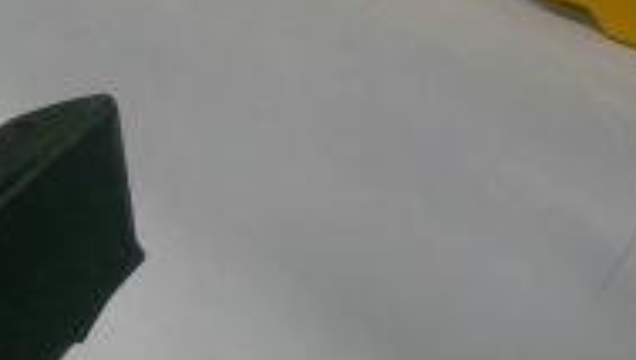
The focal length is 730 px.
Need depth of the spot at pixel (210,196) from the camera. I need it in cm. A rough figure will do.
20 cm

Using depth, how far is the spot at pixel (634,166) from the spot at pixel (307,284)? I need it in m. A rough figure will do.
0.09 m

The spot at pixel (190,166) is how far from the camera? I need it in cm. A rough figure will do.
21 cm

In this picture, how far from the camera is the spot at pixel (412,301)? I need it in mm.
170 mm

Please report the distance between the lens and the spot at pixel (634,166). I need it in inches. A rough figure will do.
7 in

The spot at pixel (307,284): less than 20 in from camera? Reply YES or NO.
YES

